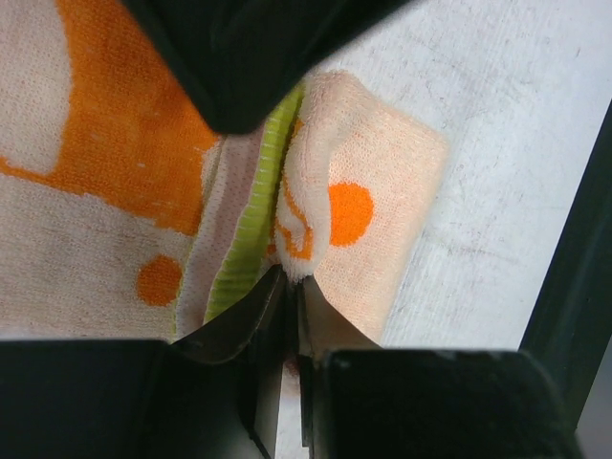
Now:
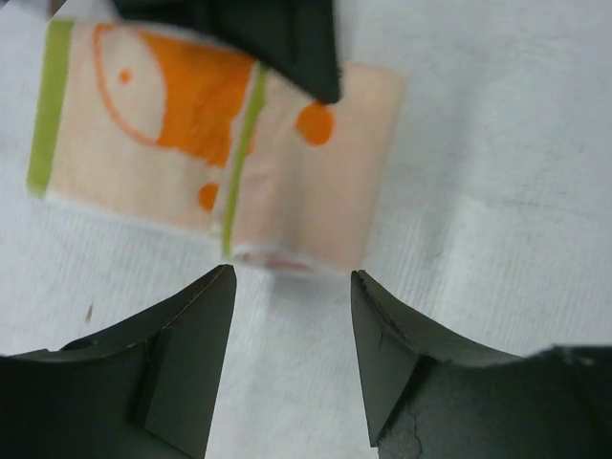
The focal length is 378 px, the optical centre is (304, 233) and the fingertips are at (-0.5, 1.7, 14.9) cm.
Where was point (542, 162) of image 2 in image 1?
[494, 209]
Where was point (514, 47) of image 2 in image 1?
[496, 83]
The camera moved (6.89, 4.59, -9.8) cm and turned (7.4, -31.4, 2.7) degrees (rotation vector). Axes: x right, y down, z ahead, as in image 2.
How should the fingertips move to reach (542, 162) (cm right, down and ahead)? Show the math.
Same point in image 1: (494, 209)
Lens distortion: small
Corrected for the turn = (494, 209) rotated by (-7.4, 31.4, -2.7) degrees = (908, 238)
Parallax in x = 908 − 542 = 366 px
Pixels from centre = 908 − 304 = 604 px
Depth = (focal length × move right − pixels from centre × move ahead) / parallax = (378 × 6.89 − 604 × (-9.8)) / 366 = (2604.42 − (-5919.2)) / 366 = 8523.62 / 366 = 23.3 cm
Right of the camera ≈ 14.9 cm
Down from the camera ≈ -4.5 cm
Offset = (right, down, depth) − fingertips = (14.9, -4.5, 23.3) − (-0.5, 1.7, 14.9) = (15.4, -6.2, 8.4) cm
Is that point where the fingertips would close? no
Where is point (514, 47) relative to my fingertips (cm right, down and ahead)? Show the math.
Same point in image 1: (496, 83)
Lens distortion: small
Corrected for the turn = (496, 83) rotated by (-7.4, 31.4, -2.7) degrees = (869, 41)
Parallax in x = 869 − 514 = 355 px
Pixels from centre = 869 − 304 = 565 px
Depth = (focal length × move right − pixels from centre × move ahead) / parallax = (378 × 6.89 − 565 × (-9.8)) / 355 = (2604.42 − (-5537)) / 355 = 8141.42 / 355 = 22.9 cm
Right of the camera ≈ 13.0 cm
Down from the camera ≈ -11.5 cm
Offset = (right, down, depth) − fingertips = (13.0, -11.5, 22.9) − (-0.5, 1.7, 14.9) = (13.5, -13.2, 8.0) cm
Is that point where the fingertips would close? no
